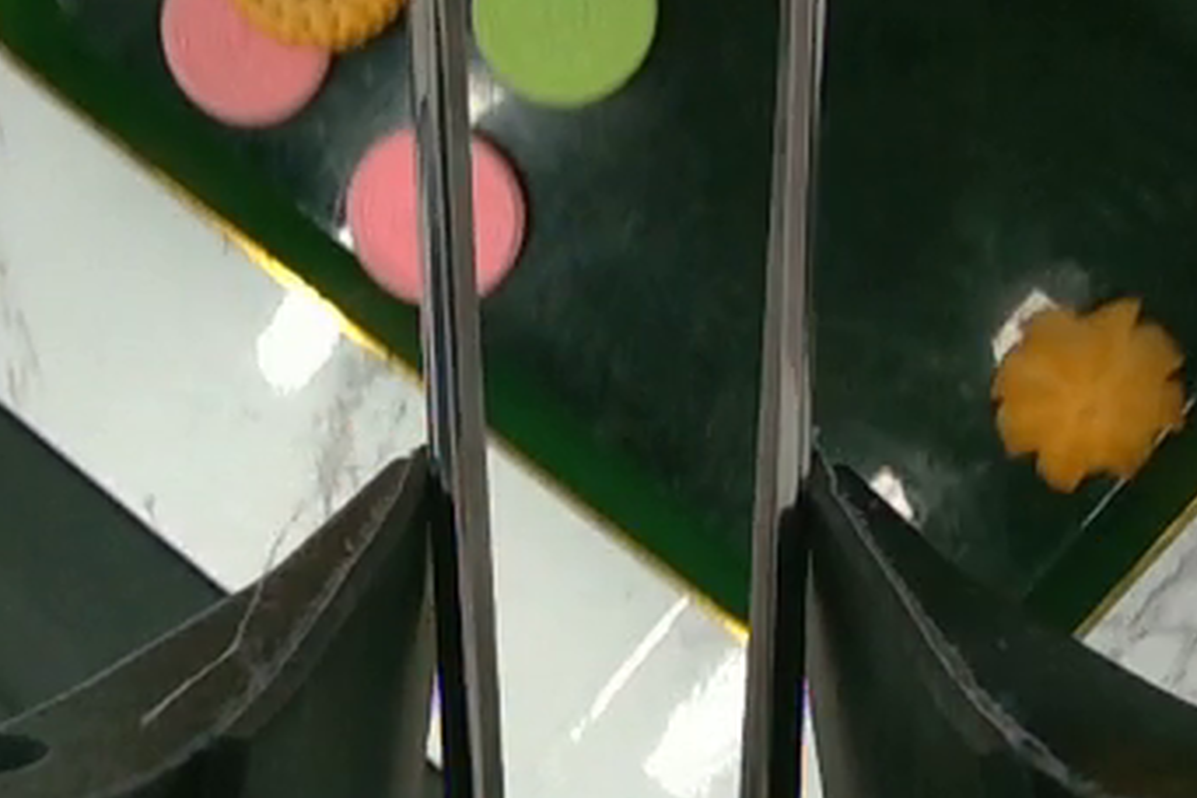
(1) Leave the rightmost of the two items and take the other. Which one gets taken, the orange flower cookie at (1086, 393) or the pink cookie at (246, 78)?
Solution: the pink cookie
(2) As the camera sees it, on which side, left or right, is the orange flower cookie at (1086, 393) free to be touched without a sideways swipe also catching the pink cookie at (246, 78)?
Solution: right
